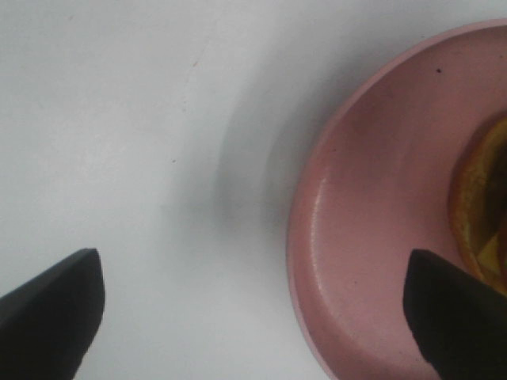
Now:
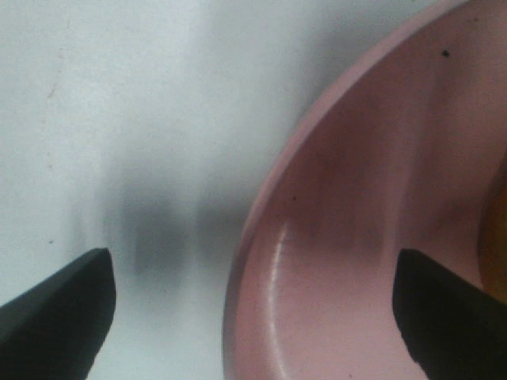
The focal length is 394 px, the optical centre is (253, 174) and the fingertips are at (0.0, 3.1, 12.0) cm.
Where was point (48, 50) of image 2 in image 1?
[200, 37]
